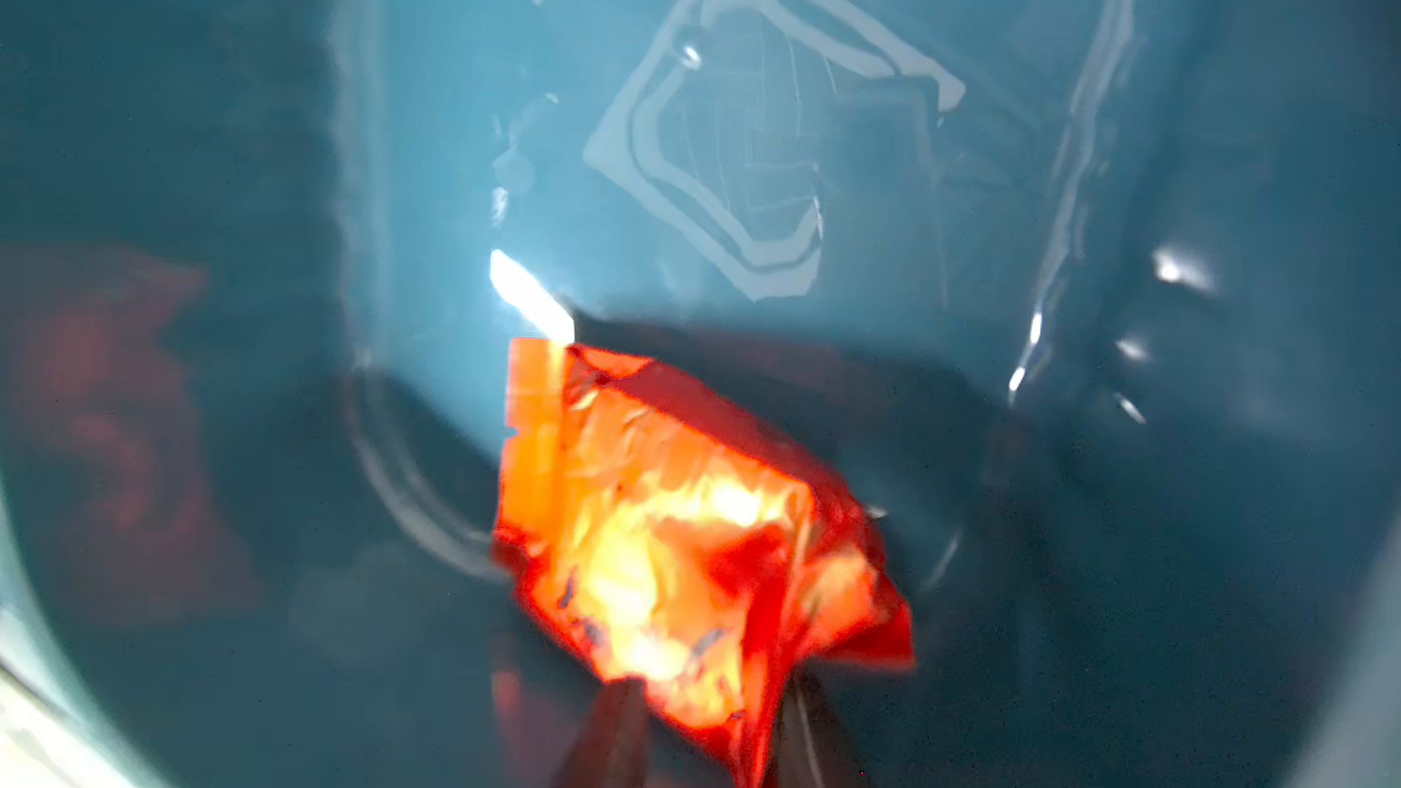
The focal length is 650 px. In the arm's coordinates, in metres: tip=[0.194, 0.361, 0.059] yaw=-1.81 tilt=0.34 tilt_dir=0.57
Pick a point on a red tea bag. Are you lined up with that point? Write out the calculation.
Red tea bag: pixel (687, 548)
Where the gripper would land: (679, 731)
Offset right in the image ≈ -0.001 m
Offset up in the image ≈ 0.025 m
Image right, in the arm's axes = (cos(yaw), sin(yaw)) = (cos(-1.81), sin(-1.81)) = (-0.237, -0.972)
Image up, in the arm's axes = (-sin(yaw), cos(yaw)) = (0.972, -0.237)
Move = offset right * image right + offset up * image up = -0.001 * (-0.237, -0.972) + 0.025 * (0.972, -0.237) = (0.025, -0.005) m
Target = tip + move = (0.194, 0.361) + (0.025, -0.005) = (0.219, 0.356) m
Length of the move = sqrt(0.025^2 + (-0.005)^2) = 0.025 m
Lined up (within 0.02 m)? 0.025 >= 0.02, so no
